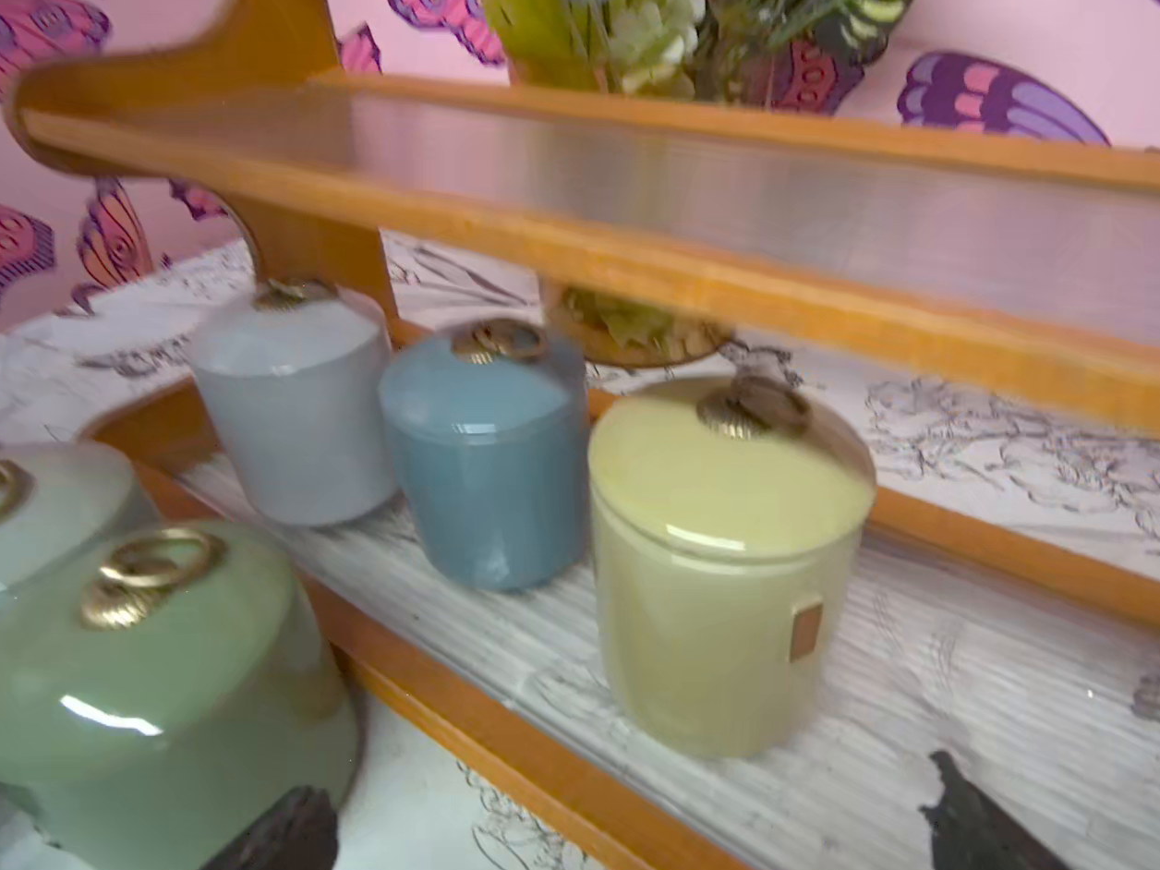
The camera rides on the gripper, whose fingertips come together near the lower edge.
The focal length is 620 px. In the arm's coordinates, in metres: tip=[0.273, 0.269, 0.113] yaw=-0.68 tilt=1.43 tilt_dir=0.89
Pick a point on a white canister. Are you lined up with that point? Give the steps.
White canister: at (294, 352)
Going straight down, the gripper lands: below the picture
Gap right in the picture ~ -0.129 m
Gap up in the picture ~ 0.167 m
Picture right, in the arm's axes = (cos(yaw), sin(yaw)) = (cos(-0.68), sin(-0.68)) = (0.778, -0.629)
Picture up, in the arm's axes = (-sin(yaw), cos(yaw)) = (0.629, 0.778)
Move = gap right * picture right + gap up * picture up = -0.129 * (0.778, -0.629) + 0.167 * (0.629, 0.778) = (0.005, 0.211) m
Goal = tip + move = (0.273, 0.269) + (0.005, 0.211) = (0.278, 0.480) m
Length of the move = sqrt(0.005**2 + 0.211**2) = 0.211 m
Lined up (within 0.02 m)? 0.211 >= 0.02, so no
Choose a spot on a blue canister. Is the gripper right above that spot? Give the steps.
Blue canister: at (485, 391)
Going straight down, the gripper lands: below the picture
Gap right in the picture ~ -0.050 m
Gap up in the picture ~ 0.138 m
Picture right, in the arm's axes = (cos(yaw), sin(yaw)) = (cos(-0.68), sin(-0.68)) = (0.778, -0.629)
Picture up, in the arm's axes = (-sin(yaw), cos(yaw)) = (0.629, 0.778)
Move = gap right * picture right + gap up * picture up = -0.050 * (0.778, -0.629) + 0.138 * (0.629, 0.778) = (0.048, 0.139) m
Goal = tip + move = (0.273, 0.269) + (0.048, 0.139) = (0.321, 0.408) m
Length of the move = sqrt(0.048**2 + 0.139**2) = 0.147 m
Lined up (within 0.02 m)? 0.147 >= 0.02, so no
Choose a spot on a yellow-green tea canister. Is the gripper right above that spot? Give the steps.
Yellow-green tea canister: at (731, 471)
Going straight down, the gripper lands: below the picture
Gap right in the picture ~ 0.025 m
Gap up in the picture ~ 0.082 m
Picture right, in the arm's axes = (cos(yaw), sin(yaw)) = (cos(-0.68), sin(-0.68)) = (0.778, -0.629)
Picture up, in the arm's axes = (-sin(yaw), cos(yaw)) = (0.629, 0.778)
Move = gap right * picture right + gap up * picture up = 0.025 * (0.778, -0.629) + 0.082 * (0.629, 0.778) = (0.071, 0.048) m
Goal = tip + move = (0.273, 0.269) + (0.071, 0.048) = (0.344, 0.317) m
Length of the move = sqrt(0.071**2 + 0.048**2) = 0.086 m
Lined up (within 0.02 m)? 0.086 >= 0.02, so no
